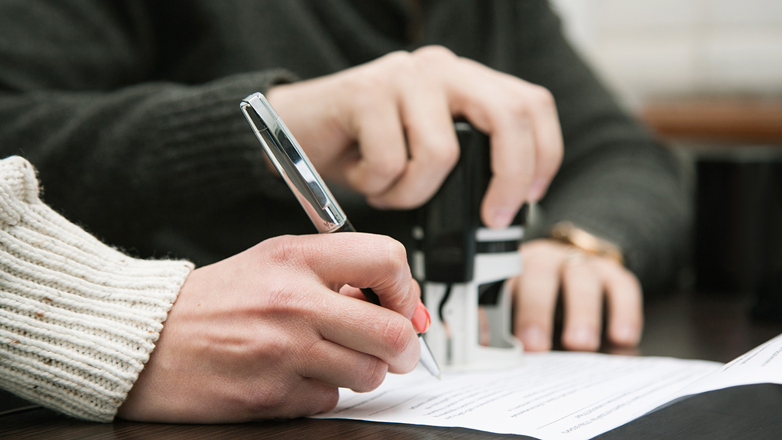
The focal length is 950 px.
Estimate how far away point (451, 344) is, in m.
0.481
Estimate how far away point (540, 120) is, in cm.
52.6
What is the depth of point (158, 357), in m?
0.377
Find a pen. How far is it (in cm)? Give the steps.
Location: (308, 185)
Endpoints: (247, 98), (439, 377)
Span in pixels = sqrt((439 - 247)^2 + (377 - 98)^2) = 339 px
Actual span: about 13.2 cm
Distance = focal length * actual span / span in pixels = 950 * 13.2 / 339 = 37.0 cm
